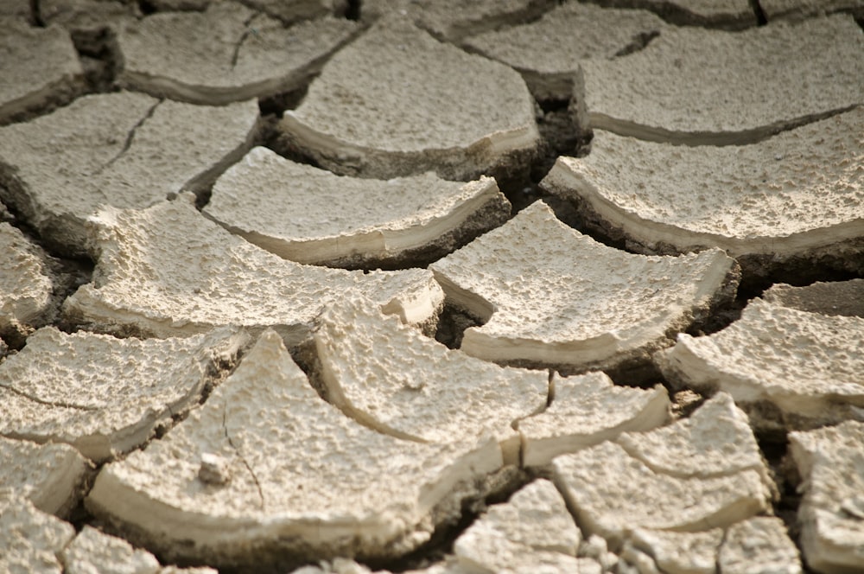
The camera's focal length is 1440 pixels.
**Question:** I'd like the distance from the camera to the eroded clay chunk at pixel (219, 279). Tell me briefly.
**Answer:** It's about 30.1 inches away.

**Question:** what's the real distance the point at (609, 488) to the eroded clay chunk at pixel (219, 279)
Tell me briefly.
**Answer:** About 10.3 inches.

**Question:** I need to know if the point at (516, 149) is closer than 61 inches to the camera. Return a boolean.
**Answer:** true

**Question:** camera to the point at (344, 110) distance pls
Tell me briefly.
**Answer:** I'd estimate 35.8 inches.

